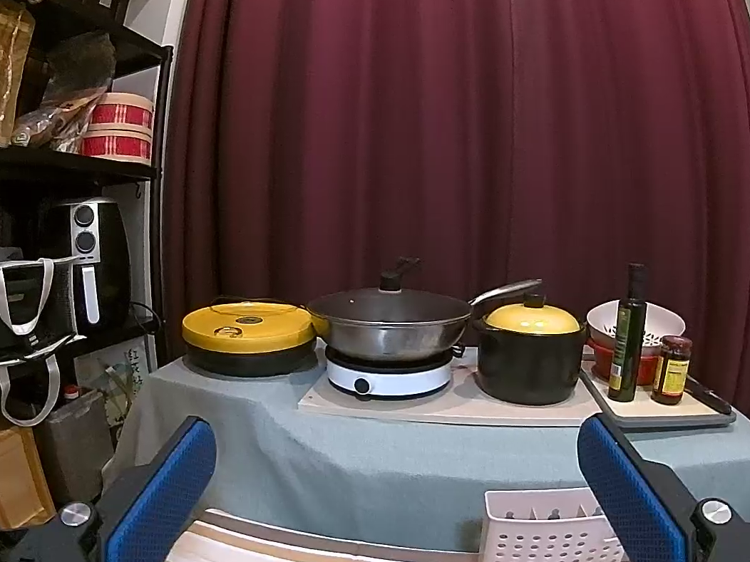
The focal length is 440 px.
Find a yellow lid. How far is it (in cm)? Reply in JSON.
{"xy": [533, 317], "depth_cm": 80.7}
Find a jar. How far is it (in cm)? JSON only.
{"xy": [668, 388], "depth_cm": 73.2}
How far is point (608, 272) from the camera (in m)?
1.106
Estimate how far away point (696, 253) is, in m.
1.021
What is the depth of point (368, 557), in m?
0.548
